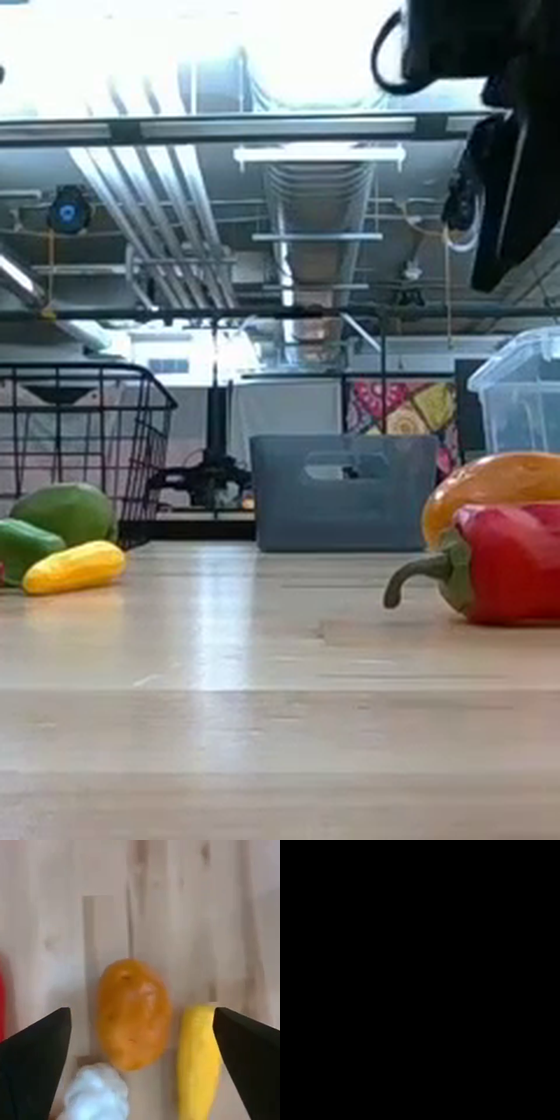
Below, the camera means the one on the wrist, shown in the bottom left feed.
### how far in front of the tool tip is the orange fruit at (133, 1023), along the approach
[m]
0.074 metres in the pointing direction.

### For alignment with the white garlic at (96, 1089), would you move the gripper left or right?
Hmm, left.

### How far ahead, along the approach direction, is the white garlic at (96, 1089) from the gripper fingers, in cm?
Still 6.4 centimetres.

